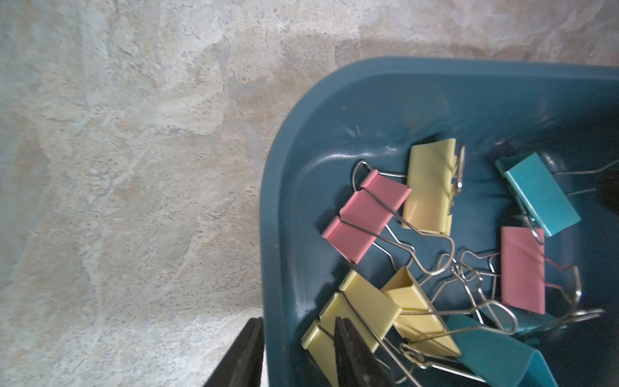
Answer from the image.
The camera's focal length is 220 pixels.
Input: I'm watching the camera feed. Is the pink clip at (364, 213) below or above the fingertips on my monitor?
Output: above
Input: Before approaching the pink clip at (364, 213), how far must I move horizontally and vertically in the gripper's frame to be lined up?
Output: right by 3.5 centimeters, up by 2.2 centimeters
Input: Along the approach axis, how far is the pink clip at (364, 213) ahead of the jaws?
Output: 4.7 centimeters
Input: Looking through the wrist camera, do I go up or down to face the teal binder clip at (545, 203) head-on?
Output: up
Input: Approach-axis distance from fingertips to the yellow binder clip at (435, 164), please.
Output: 5.6 centimeters
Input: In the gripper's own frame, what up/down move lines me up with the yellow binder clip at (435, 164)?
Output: up by 4.7 centimeters
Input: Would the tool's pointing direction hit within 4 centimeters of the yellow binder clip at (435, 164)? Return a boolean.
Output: false
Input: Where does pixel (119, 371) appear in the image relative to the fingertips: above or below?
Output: below
